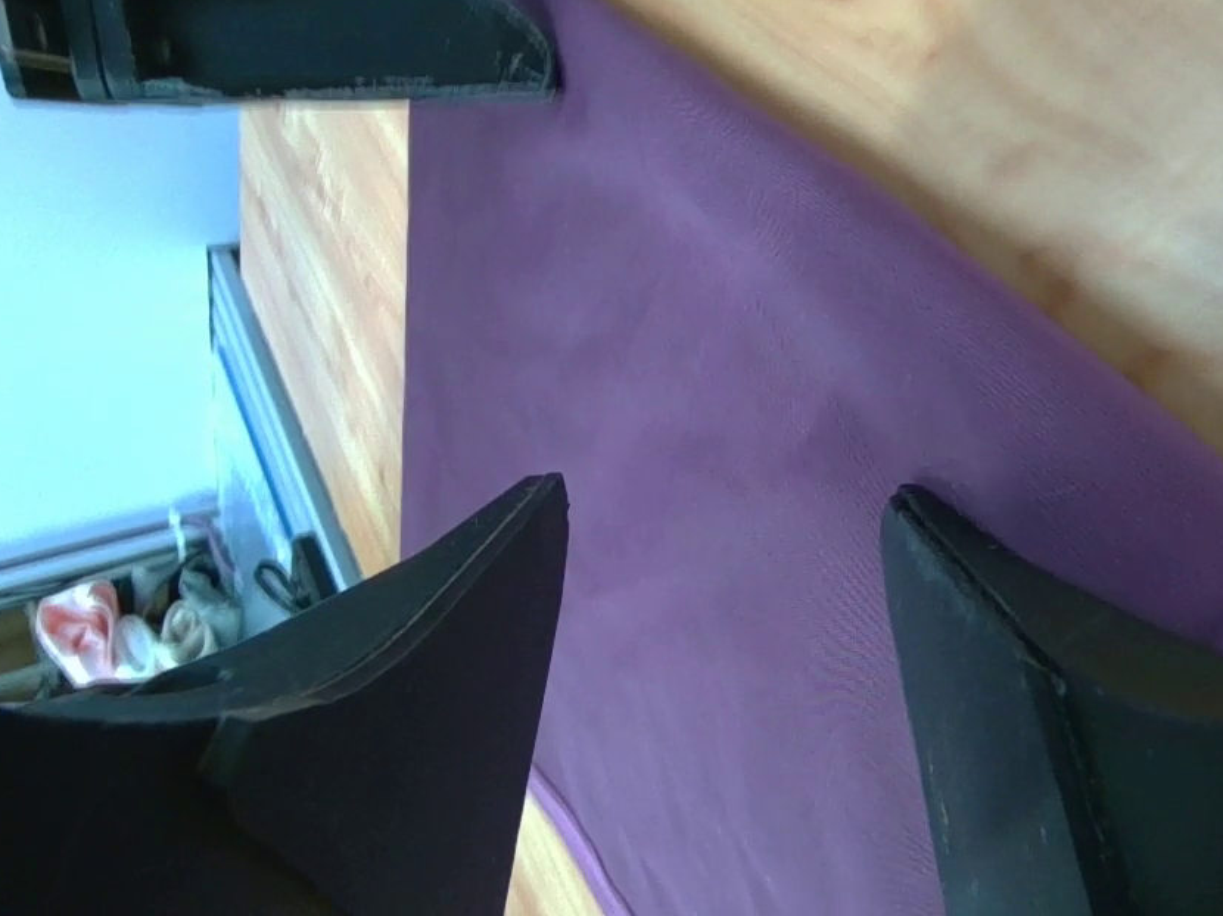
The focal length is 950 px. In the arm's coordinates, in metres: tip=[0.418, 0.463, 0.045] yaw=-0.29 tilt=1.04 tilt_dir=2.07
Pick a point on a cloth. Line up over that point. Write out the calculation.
Cloth: at (708, 339)
Spot straight below the gripper: (822, 464)
Error right in the image ≈ -0.033 m
Error up in the image ≈ 0.017 m
Image right, in the arm's axes = (cos(yaw), sin(yaw)) = (cos(-0.29), sin(-0.29)) = (0.958, -0.286)
Image up, in the arm's axes = (-sin(yaw), cos(yaw)) = (0.286, 0.958)
Move = error right × image right + error up × image up = -0.033 × (0.958, -0.286) + 0.017 × (0.286, 0.958) = (-0.027, 0.026) m
Goal = tip + move = (0.418, 0.463) + (-0.027, 0.026) = (0.391, 0.489) m
Distance to move = √((-0.027)² + 0.026²) = 0.037 m
Already lined up (within 0.02 m)? 0.037 ≥ 0.02, so no
